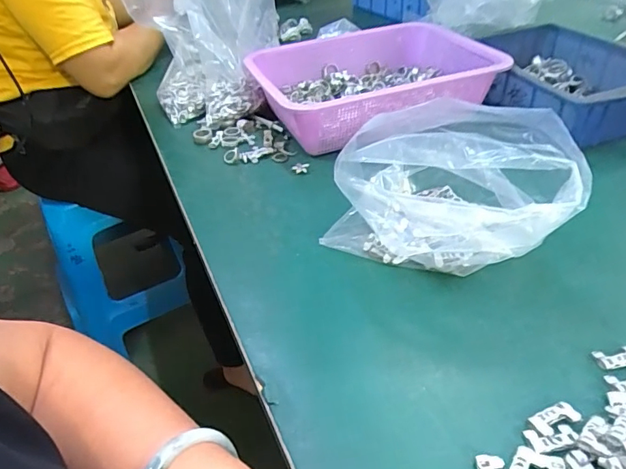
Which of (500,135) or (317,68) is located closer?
(500,135)

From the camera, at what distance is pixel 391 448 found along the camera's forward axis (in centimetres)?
30.6

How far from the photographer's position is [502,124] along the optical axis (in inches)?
14.89

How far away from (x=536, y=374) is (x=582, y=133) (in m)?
0.34

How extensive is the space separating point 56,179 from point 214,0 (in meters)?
0.51

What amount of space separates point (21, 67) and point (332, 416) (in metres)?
0.79

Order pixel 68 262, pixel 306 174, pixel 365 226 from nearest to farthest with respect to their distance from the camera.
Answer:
1. pixel 365 226
2. pixel 306 174
3. pixel 68 262

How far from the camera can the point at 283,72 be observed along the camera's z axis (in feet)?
2.33

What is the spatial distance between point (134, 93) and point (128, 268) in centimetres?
68.6

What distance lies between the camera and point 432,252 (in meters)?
0.40

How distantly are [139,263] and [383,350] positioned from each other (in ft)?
3.61

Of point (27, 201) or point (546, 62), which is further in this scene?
point (27, 201)

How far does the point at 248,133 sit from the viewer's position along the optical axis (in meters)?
0.63

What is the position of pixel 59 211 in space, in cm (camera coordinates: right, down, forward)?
(-54.3, -5.0, 98.1)

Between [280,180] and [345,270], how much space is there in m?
0.17

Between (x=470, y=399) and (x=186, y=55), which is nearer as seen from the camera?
(x=470, y=399)

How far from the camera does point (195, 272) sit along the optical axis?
969 mm

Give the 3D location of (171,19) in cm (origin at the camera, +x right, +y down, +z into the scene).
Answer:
(-20.3, -31.0, 67.0)

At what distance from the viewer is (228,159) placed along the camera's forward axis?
1.926 feet

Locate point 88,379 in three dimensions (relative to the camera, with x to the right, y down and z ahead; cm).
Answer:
(-13.3, 8.6, 27.2)

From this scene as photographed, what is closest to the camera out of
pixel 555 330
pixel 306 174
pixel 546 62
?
pixel 555 330

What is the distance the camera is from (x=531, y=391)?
0.33m

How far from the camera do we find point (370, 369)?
35.2 centimetres
